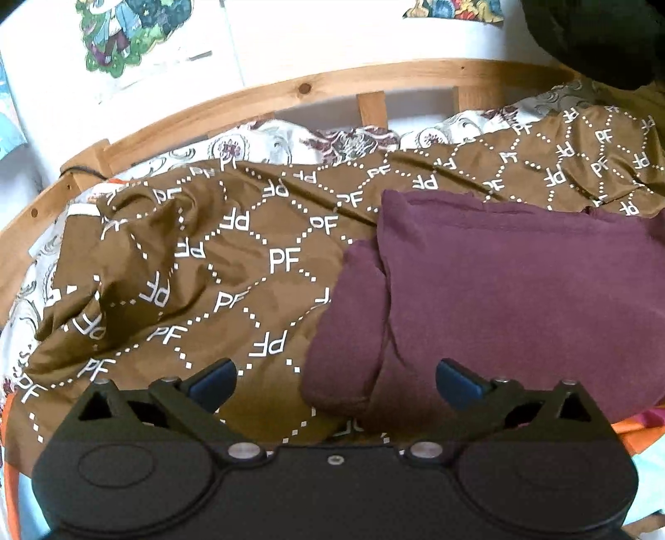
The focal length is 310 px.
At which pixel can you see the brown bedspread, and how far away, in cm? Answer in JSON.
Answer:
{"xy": [208, 270], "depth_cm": 27.9}

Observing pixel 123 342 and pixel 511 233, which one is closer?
pixel 123 342

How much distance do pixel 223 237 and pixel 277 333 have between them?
0.405 feet

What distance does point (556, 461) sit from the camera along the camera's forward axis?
0.150 ft

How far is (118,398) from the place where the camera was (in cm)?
7.1

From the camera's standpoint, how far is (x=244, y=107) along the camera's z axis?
425mm

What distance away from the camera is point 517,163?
340mm

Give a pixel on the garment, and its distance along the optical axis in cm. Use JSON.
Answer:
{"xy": [499, 291], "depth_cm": 25.9}

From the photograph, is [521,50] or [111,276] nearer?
[111,276]

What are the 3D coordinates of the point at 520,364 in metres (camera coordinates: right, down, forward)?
(0.142, 0.060, 0.205)

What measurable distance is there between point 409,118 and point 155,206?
1.476 ft

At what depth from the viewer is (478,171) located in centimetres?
35.0

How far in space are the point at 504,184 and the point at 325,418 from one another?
1.099ft

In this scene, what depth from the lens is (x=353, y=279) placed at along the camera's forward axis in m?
0.276

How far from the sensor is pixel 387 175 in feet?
1.238

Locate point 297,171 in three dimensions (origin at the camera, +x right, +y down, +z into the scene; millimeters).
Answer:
(-51, -152, 387)

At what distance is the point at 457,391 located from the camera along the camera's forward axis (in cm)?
11.2

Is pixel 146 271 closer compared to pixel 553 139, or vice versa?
pixel 146 271

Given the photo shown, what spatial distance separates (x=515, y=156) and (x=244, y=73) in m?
0.459
